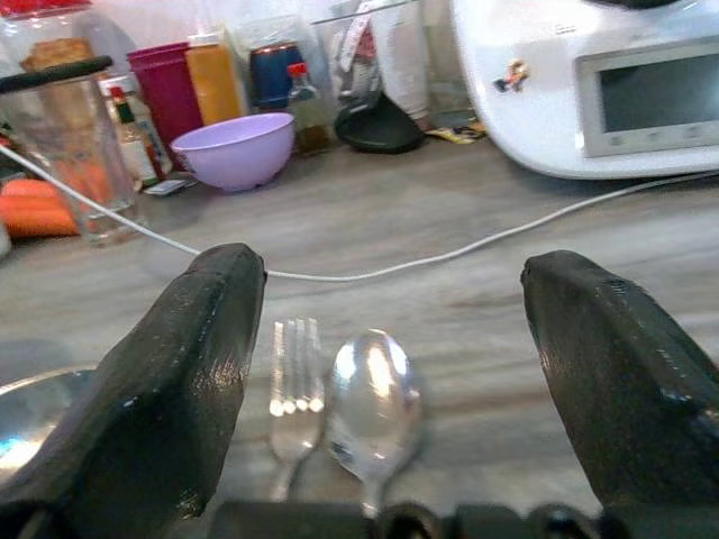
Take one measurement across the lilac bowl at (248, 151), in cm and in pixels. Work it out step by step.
Real size ≈ 12.1 cm
Opposite edges: (186, 166), (292, 142)
Apparent size = √((292 - 186)² + (166 - 142)²) = 109 px
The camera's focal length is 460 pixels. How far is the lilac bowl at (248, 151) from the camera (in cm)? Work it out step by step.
Depth = focal length · real size / apparent size = 460 · 12.1 / 109 = 51.1 cm
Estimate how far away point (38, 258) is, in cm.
45.8
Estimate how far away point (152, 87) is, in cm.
58.7
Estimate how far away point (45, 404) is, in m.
0.211
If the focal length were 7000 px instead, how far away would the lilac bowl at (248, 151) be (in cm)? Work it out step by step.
Depth = focal length · real size / apparent size = 7000 · 12.1 / 109 = 777.1 cm
